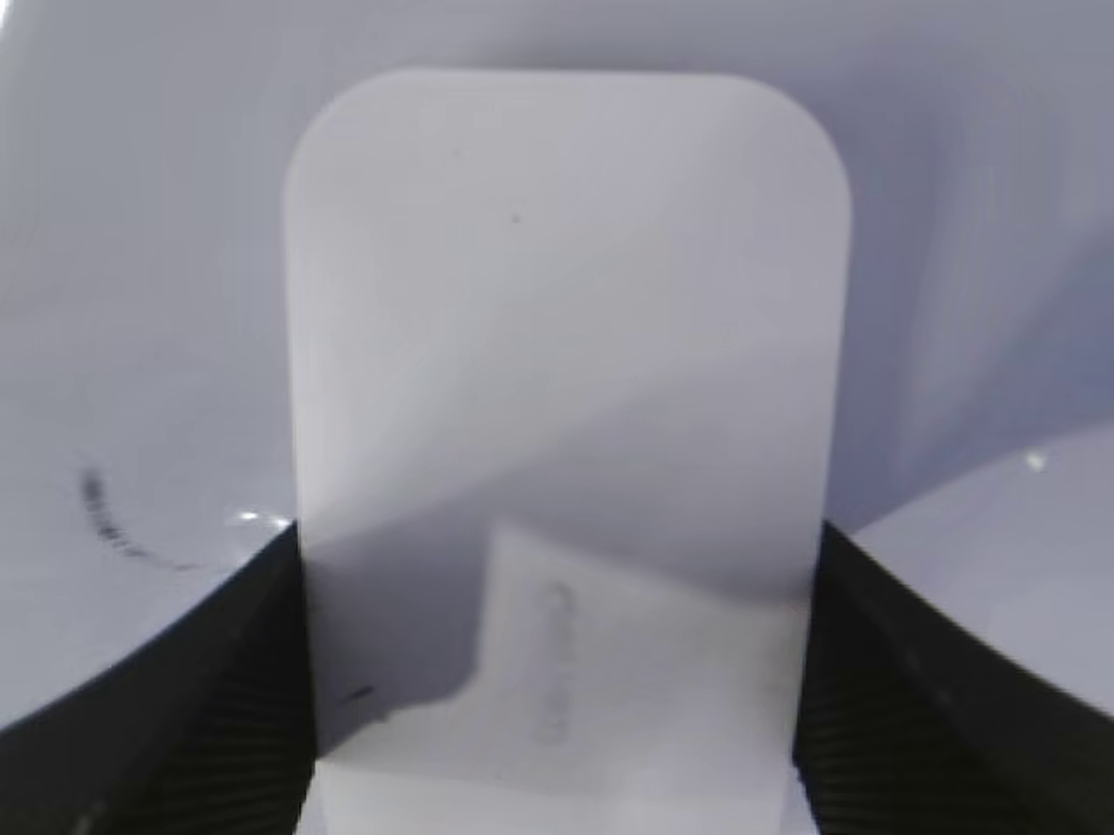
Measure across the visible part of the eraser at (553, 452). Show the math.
Actual size: about 6.0 cm
Opposite edges: (296, 452), (827, 452)
Size in the image = 827 - 296 = 531 px
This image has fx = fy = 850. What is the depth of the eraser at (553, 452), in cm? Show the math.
Depth = focal length * actual size / size in the image = 850 * 6.0 / 531 = 9.6 cm
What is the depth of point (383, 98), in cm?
8.7
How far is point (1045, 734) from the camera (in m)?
0.068
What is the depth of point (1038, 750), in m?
0.066
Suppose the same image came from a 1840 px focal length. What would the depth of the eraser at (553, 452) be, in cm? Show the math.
Depth = focal length * actual size / size in the image = 1840 * 6.0 / 531 = 20.8 cm
